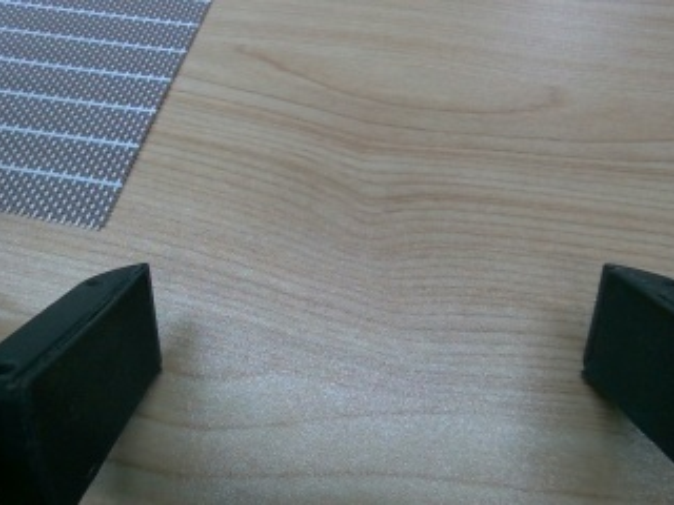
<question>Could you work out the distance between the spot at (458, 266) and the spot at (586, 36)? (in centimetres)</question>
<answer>Approx. 9.4 cm</answer>
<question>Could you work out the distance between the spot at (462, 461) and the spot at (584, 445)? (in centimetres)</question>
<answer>Approx. 2.5 cm</answer>
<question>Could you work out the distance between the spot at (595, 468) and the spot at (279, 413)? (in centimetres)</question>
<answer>Approx. 6.3 cm</answer>
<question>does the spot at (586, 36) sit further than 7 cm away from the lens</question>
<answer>Yes</answer>
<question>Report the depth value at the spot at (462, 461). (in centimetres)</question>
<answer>Approx. 8.9 cm</answer>
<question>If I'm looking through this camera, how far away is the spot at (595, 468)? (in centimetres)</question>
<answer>Approx. 8.9 cm</answer>
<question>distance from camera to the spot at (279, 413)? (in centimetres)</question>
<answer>Approx. 9.3 cm</answer>
